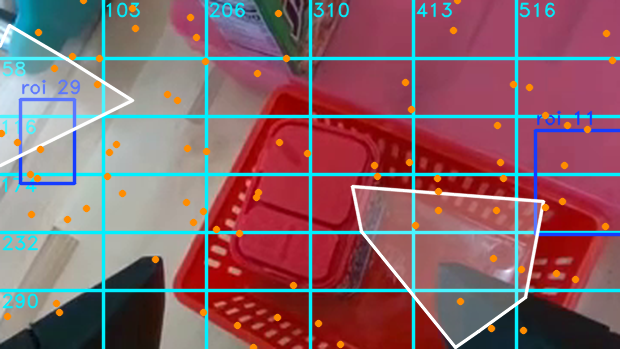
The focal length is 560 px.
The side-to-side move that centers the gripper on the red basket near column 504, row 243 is 11.4 cm right.
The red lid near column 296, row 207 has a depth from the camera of 22.0 cm.
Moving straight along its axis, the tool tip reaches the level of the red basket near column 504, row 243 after 15.1 cm.
